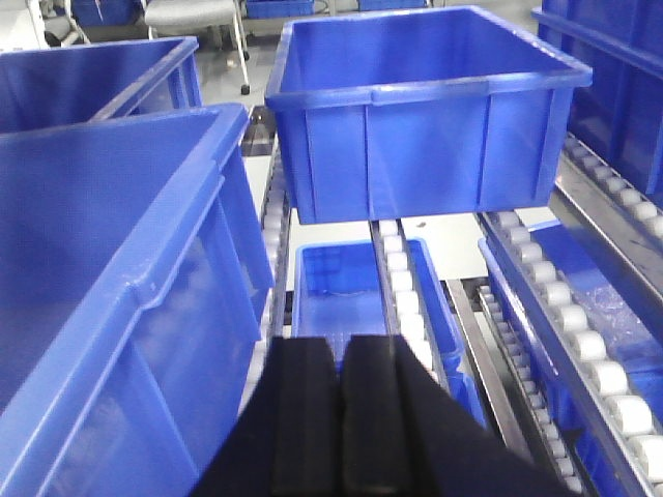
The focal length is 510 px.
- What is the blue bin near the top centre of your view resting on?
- It is resting on metal rails fitted with small white rollers.
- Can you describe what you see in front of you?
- I see several blue plastic bins, and the ones whose insides I can see look empty. Some rest on metal rails lined with small white rollers, and more blue bins are visible below through the gaps. A dark, blurry shape, probably my own gripper, sticks up from the bottom of the view.
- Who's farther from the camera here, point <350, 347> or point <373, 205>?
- point <373, 205>
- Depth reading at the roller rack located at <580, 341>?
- approximately 44.0 centimeters
